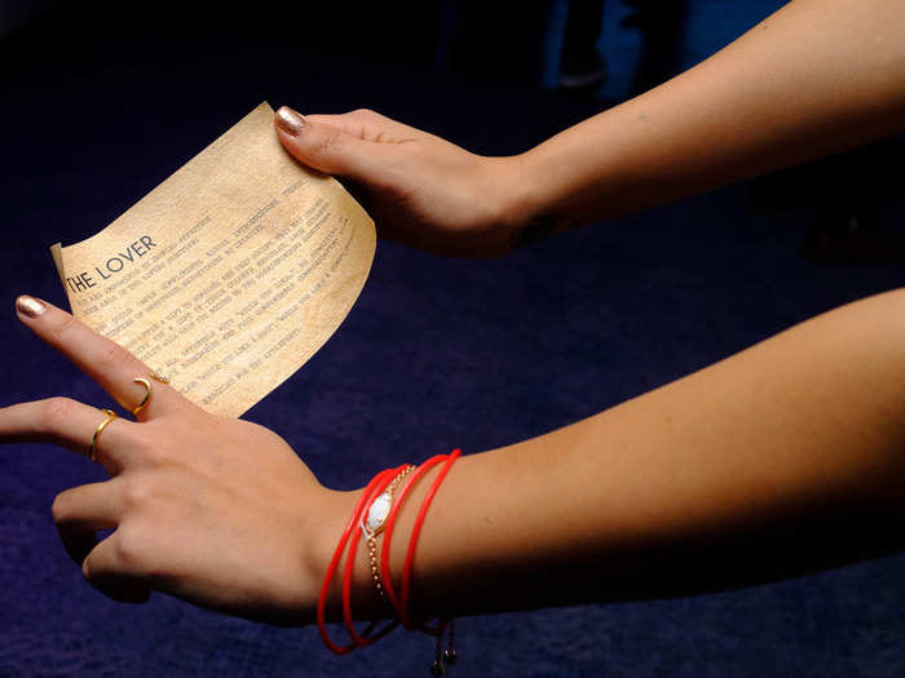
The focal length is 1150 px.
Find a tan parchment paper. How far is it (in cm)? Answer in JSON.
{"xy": [226, 270], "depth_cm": 54.1}
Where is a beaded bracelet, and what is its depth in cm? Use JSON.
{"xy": [371, 524], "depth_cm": 47.5}
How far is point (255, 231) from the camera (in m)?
0.550
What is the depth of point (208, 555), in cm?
46.6
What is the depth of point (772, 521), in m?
0.417
